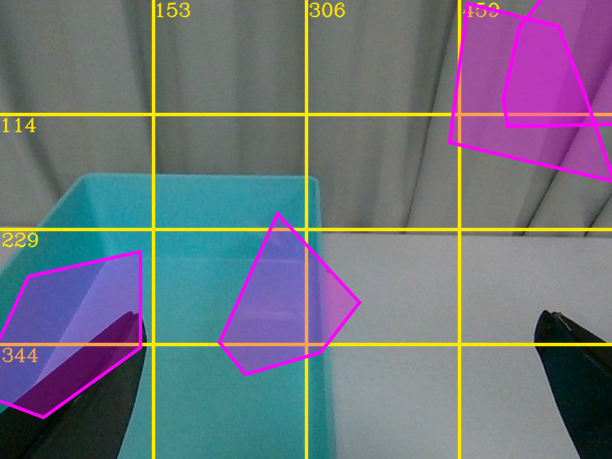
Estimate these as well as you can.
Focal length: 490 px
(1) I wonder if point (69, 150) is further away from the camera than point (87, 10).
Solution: Yes
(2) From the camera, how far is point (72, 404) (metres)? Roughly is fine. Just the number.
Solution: 0.07
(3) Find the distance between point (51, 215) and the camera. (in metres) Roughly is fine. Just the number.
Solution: 0.42
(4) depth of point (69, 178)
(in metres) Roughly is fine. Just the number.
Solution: 0.55
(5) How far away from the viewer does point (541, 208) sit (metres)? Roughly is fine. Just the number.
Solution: 0.58
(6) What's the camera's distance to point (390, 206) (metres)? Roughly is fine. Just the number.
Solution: 0.57
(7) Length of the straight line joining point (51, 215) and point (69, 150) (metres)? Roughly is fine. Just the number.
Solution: 0.13
